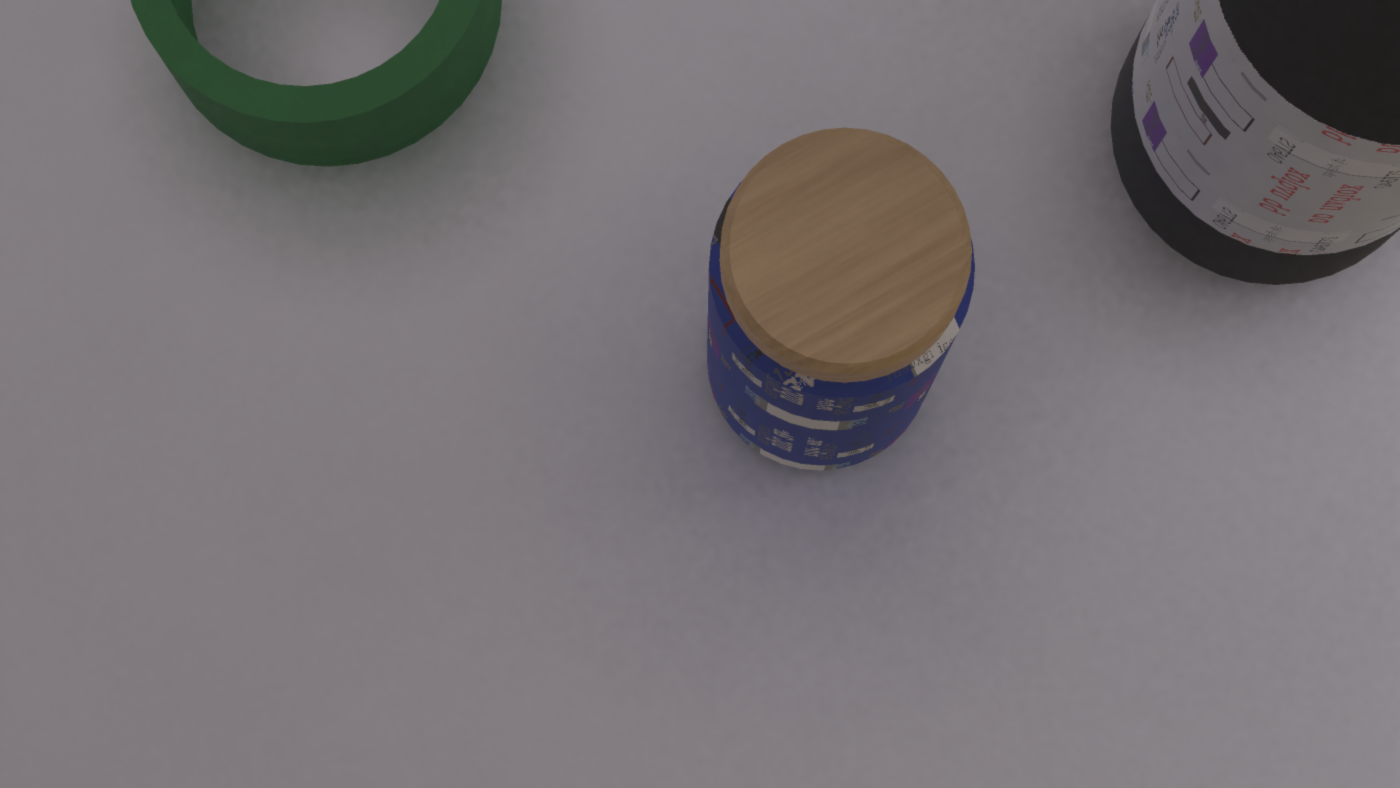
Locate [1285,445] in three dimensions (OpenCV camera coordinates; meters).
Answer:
(0.158, 0.014, 0.774)

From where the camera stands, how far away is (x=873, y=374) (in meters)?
0.632

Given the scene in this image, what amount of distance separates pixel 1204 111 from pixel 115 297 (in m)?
0.298

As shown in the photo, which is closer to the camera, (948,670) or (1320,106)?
(1320,106)

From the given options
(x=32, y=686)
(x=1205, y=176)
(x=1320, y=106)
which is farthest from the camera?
(x=32, y=686)

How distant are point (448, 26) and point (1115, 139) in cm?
18.4

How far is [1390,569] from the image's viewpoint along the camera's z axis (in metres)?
0.768

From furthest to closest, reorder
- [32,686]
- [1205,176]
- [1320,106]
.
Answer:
[32,686], [1205,176], [1320,106]

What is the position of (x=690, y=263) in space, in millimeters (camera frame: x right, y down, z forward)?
(-3, -35, 781)

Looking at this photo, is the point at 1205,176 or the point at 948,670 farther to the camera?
the point at 948,670

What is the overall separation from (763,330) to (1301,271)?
7.92 inches

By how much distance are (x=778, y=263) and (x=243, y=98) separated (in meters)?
0.180

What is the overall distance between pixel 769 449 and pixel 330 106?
5.67 inches

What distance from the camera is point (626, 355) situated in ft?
2.550

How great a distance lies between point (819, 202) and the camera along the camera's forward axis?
2.070 ft

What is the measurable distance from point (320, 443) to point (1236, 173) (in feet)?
0.833

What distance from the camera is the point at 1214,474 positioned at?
77.2 centimetres

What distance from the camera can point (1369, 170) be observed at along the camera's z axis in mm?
651

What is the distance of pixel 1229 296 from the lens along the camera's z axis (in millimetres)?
780

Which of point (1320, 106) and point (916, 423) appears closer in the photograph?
point (1320, 106)

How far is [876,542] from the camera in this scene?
2.524 feet

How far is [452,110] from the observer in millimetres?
785

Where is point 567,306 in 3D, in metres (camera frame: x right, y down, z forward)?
(-0.036, -0.024, 0.779)
